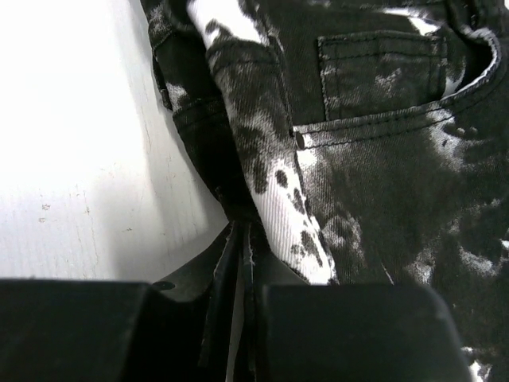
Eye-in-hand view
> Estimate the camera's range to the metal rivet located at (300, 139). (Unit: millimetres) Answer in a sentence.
The distance from the camera to the metal rivet located at (300, 139) is 141 mm.
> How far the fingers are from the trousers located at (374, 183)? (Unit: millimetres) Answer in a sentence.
Right now, the trousers located at (374, 183) is 67 mm from the gripper tips.
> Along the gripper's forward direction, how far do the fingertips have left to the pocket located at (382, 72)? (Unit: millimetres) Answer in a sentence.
Moving straight along its axis, the tool tip reaches the level of the pocket located at (382, 72) after 66 mm.
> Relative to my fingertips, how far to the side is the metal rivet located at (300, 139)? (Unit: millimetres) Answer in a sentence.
The left/right gap between the gripper fingers and the metal rivet located at (300, 139) measures 27 mm to the right.
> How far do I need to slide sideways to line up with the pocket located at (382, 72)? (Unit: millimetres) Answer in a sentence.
The side-to-side move that centers the gripper on the pocket located at (382, 72) is 70 mm to the right.
